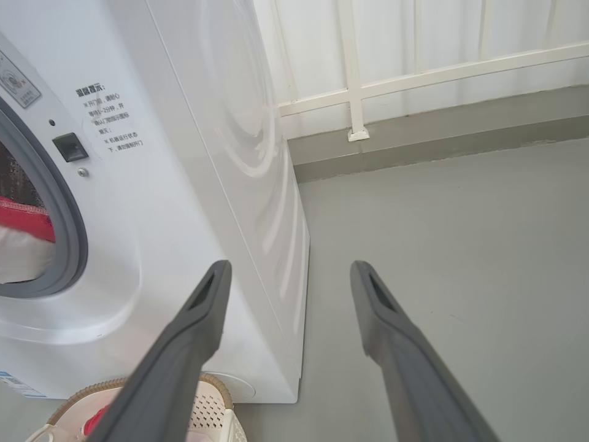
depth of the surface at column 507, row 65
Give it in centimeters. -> 90.2 centimeters
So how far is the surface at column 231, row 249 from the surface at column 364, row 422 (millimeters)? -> 341 millimeters
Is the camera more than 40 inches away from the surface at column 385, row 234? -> No
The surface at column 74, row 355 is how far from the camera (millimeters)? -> 430 millimeters
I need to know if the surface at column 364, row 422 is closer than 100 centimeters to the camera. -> Yes
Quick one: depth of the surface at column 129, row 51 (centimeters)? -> 18.4 centimeters
